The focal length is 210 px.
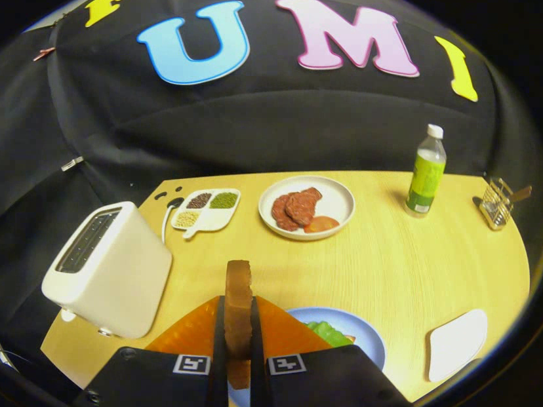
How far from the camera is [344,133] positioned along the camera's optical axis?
539 mm

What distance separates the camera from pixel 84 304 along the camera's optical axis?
0.450ft

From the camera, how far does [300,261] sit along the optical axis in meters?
0.34

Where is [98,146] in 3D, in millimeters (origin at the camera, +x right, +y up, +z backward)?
(-664, 277, -613)

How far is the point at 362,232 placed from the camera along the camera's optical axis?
375mm

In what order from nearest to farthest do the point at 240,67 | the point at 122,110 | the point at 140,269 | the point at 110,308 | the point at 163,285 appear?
the point at 110,308 < the point at 140,269 < the point at 163,285 < the point at 240,67 < the point at 122,110

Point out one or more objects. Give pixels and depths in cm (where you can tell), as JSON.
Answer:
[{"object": "wooden table", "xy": [406, 266], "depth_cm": 29.4}, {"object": "leafy greens", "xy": [330, 331]}, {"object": "white divided dish", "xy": [225, 217], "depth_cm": 44.3}]

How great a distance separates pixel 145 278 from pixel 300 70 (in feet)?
1.97

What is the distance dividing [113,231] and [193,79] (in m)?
0.50

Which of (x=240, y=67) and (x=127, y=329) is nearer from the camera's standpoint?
(x=127, y=329)

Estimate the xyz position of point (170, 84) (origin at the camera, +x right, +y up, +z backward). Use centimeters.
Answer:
(-26.9, 40.2, -47.6)

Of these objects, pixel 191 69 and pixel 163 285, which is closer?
pixel 163 285

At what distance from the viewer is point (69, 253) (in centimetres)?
18.8

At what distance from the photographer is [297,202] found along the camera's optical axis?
431 mm

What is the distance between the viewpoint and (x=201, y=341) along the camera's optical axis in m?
0.08

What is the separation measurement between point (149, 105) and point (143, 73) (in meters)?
0.13

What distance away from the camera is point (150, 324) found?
232mm

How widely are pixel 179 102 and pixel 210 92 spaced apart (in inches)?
4.04
